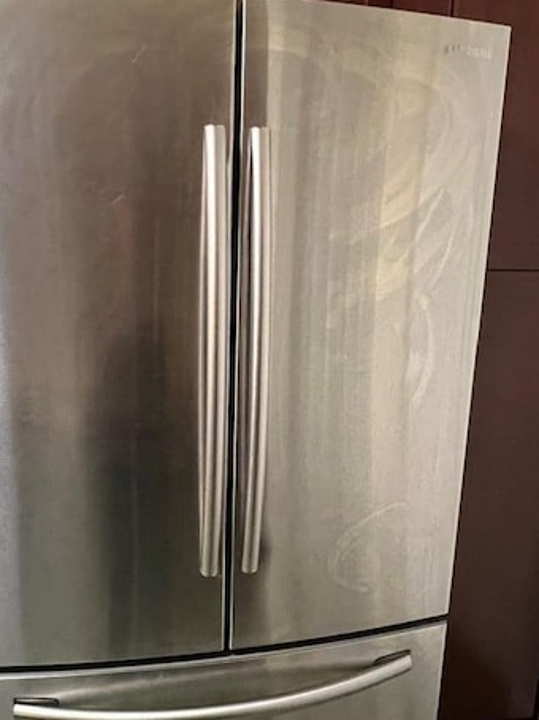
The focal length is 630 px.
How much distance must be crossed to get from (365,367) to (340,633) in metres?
0.53

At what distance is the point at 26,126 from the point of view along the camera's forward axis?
89cm

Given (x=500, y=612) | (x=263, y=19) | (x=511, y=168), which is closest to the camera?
(x=263, y=19)

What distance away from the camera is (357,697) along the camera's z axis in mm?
1281

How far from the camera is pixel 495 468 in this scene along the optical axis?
156 centimetres

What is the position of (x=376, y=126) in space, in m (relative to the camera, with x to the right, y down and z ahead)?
(0.17, -0.38, 1.02)

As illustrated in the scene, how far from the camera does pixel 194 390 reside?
103 cm

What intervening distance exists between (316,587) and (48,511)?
0.52 m

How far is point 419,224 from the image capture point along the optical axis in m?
1.08

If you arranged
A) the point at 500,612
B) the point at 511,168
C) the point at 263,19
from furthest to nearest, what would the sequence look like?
the point at 500,612
the point at 511,168
the point at 263,19

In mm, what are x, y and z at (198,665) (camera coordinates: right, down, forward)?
(-134, 564, 1158)

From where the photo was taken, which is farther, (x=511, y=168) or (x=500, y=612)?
(x=500, y=612)

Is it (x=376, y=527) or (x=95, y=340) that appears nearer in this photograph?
(x=95, y=340)

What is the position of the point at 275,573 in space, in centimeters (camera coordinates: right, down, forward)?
(1, 39, 116)

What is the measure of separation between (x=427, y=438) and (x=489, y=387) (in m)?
0.39

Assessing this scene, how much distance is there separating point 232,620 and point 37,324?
2.12 ft

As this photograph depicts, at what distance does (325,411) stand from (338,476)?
130mm

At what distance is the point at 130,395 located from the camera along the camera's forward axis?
3.32ft

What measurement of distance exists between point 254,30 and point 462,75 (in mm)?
364

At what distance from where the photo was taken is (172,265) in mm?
979

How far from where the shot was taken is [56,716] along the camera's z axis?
1.09 m

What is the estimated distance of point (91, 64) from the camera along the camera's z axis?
0.89 meters

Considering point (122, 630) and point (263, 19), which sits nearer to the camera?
point (263, 19)
